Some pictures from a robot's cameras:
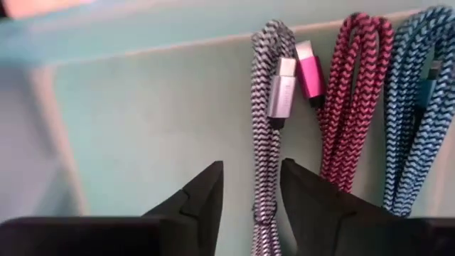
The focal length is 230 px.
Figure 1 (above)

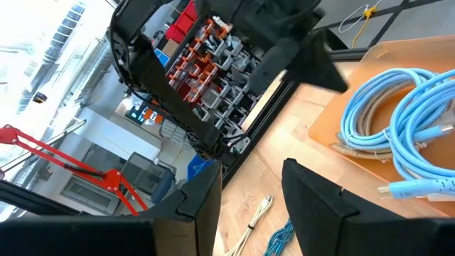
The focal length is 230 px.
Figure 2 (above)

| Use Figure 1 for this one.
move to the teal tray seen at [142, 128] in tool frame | 7.0 cm to the left / 0.1 cm up / 5.4 cm forward |
